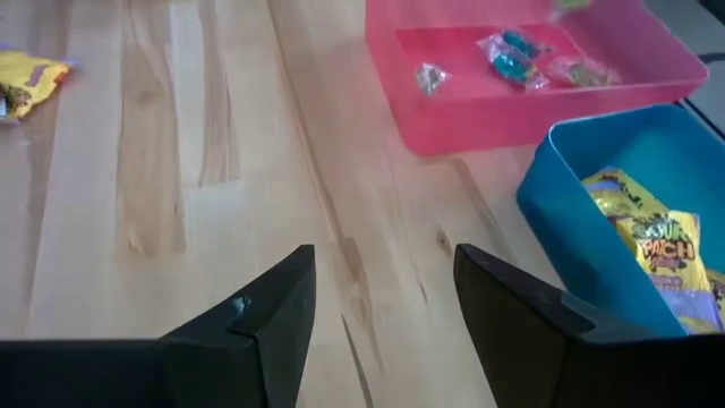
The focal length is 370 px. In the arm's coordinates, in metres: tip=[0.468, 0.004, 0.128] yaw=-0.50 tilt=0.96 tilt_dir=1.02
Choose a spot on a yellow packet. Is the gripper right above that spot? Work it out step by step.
Yellow packet: pixel (31, 75)
Going straight down, the gripper lands at: (364, 358)
Error right in the image ≈ -0.267 m
Error up in the image ≈ 0.201 m
Image right, in the arm's axes = (cos(yaw), sin(yaw)) = (cos(-0.50), sin(-0.50)) = (0.878, -0.479)
Image up, in the arm's axes = (-sin(yaw), cos(yaw)) = (0.479, 0.878)
Move = error right · image right + error up · image up = -0.267 · (0.878, -0.479) + 0.201 · (0.479, 0.878) = (-0.138, 0.304) m
Goal = tip + move = (0.468, 0.004) + (-0.138, 0.304) = (0.330, 0.308) m
Distance to move = √((-0.138)² + 0.304²) = 0.334 m
Lined up (within 0.02 m)? 0.334 ≥ 0.02, so no
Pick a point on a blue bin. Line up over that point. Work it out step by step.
Blue bin: pixel (650, 141)
Going straight down, the gripper lands at: (364, 358)
Error right in the image ≈ 0.225 m
Error up in the image ≈ 0.156 m
Image right, in the arm's axes = (cos(yaw), sin(yaw)) = (cos(-0.50), sin(-0.50)) = (0.878, -0.479)
Image up, in the arm's axes = (-sin(yaw), cos(yaw)) = (0.479, 0.878)
Move = error right · image right + error up · image up = 0.225 · (0.878, -0.479) + 0.156 · (0.479, 0.878) = (0.272, 0.029) m
Goal = tip + move = (0.468, 0.004) + (0.272, 0.029) = (0.740, 0.033) m
Distance to move = √(0.272² + 0.029²) = 0.274 m
Lined up to begin with (within 0.02 m)? 0.274 ≥ 0.02, so no
